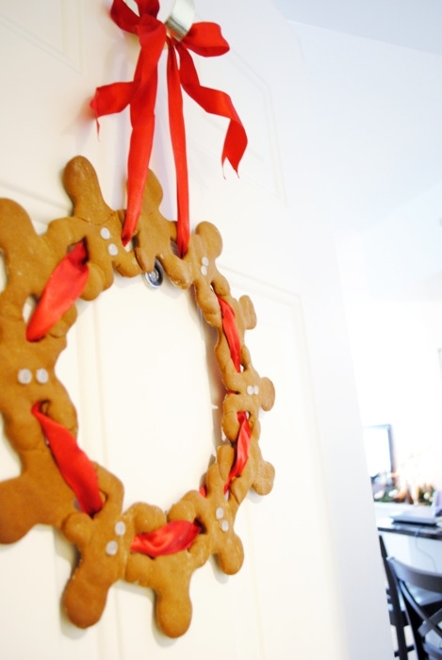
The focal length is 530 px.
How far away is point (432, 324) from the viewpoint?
3.56m

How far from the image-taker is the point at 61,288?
0.41 meters

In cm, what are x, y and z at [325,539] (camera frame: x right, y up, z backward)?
(14, -28, -72)

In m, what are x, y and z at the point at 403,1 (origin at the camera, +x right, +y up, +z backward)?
(0.37, 0.67, -1.09)

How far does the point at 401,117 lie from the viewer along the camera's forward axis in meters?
2.15

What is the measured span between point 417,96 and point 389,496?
283 centimetres

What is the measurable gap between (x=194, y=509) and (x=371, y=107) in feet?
6.40

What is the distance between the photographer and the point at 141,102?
0.51 meters

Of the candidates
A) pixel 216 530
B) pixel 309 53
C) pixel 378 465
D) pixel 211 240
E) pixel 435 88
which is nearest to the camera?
pixel 216 530

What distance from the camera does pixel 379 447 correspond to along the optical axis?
408 cm

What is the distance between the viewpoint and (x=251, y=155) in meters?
0.81

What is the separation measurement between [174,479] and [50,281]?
0.22 metres

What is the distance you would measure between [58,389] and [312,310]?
0.53m

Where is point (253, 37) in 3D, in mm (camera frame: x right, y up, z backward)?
(54, 483, -880)

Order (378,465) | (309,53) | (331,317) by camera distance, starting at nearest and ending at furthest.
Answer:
(331,317) < (309,53) < (378,465)

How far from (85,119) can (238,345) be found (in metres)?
0.28

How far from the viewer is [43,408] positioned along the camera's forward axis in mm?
383

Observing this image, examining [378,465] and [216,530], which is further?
[378,465]

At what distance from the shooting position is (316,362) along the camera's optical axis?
2.68 ft

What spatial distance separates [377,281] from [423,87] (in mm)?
1395

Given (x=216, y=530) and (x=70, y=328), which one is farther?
(x=216, y=530)

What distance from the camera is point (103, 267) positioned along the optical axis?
1.49 ft

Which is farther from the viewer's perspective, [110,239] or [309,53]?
[309,53]
